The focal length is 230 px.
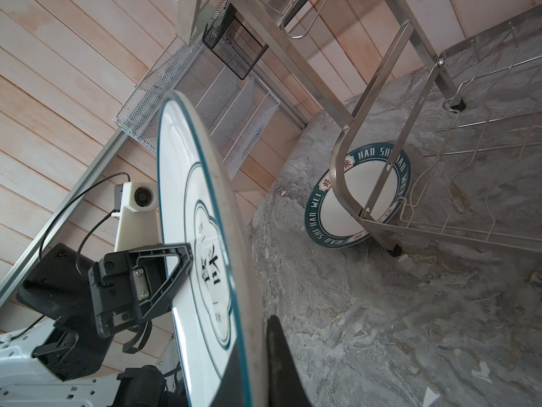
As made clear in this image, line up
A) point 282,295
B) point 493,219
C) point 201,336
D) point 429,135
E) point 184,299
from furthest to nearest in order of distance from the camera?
point 282,295, point 429,135, point 493,219, point 184,299, point 201,336

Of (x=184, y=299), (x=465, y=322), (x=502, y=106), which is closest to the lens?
(x=184, y=299)

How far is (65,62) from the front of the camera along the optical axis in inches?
21.78

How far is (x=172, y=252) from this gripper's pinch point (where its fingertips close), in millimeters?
137

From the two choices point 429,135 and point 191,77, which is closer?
point 429,135

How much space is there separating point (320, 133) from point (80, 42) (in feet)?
2.235

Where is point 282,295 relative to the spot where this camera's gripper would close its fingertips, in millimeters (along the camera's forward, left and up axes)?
(342, -24, -114)

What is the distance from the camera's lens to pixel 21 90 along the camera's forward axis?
0.522 m

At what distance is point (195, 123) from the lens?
95 mm

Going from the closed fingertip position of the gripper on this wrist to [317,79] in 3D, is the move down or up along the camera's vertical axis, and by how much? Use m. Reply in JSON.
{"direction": "up", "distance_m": 0.173}

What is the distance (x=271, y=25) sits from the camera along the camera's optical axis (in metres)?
0.215

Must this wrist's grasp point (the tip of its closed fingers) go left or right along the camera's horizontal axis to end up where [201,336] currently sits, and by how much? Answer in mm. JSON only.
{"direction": "left", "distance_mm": 50}

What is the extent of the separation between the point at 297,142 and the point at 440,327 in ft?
2.107

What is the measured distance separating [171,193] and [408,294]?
0.281 metres

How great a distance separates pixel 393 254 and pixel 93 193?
2.319ft

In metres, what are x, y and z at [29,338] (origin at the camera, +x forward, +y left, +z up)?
(0.281, 0.314, -0.163)

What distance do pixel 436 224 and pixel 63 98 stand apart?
2.736ft

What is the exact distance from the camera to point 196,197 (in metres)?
0.162

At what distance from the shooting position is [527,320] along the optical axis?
19.6cm

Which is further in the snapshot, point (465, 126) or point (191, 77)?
point (191, 77)

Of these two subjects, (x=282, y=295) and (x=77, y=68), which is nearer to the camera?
(x=282, y=295)

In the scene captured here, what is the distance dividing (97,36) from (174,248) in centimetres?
69.6

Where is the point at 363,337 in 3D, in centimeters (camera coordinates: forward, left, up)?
(28.6, -11.4, -15.3)

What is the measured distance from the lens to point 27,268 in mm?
526

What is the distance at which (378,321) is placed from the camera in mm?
283

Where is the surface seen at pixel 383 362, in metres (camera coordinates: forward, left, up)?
(0.257, -0.123, -0.162)

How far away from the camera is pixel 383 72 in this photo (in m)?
0.279
